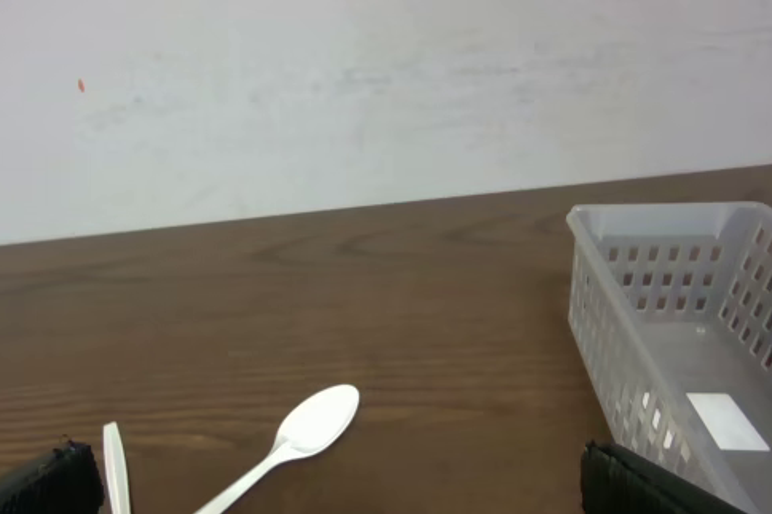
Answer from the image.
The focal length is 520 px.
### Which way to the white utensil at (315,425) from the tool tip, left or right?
Left.

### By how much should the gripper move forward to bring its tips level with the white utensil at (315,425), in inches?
~6.9 in.

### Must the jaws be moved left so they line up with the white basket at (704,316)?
Nope.

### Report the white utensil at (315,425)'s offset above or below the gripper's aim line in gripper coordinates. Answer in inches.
5.6 in down.

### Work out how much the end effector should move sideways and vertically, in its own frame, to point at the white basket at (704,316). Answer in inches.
10.7 in right and 4.4 in down.

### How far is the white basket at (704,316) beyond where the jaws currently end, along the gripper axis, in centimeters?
~25.9 cm.

